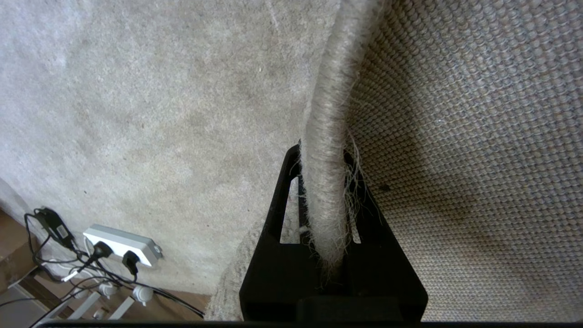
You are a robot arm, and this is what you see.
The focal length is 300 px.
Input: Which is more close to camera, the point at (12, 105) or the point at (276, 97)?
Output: the point at (276, 97)
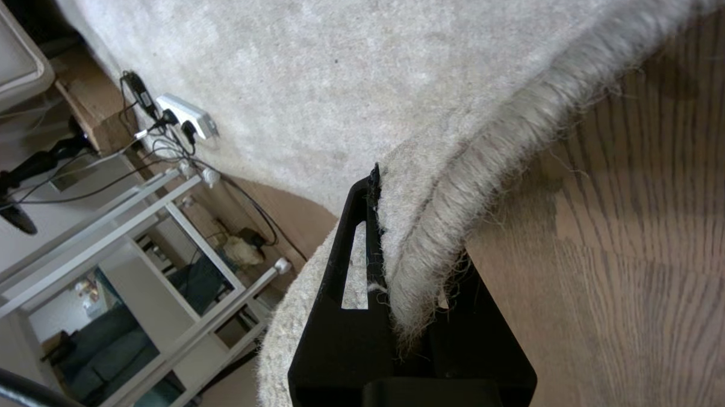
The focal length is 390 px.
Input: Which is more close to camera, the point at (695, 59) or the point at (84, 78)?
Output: the point at (695, 59)
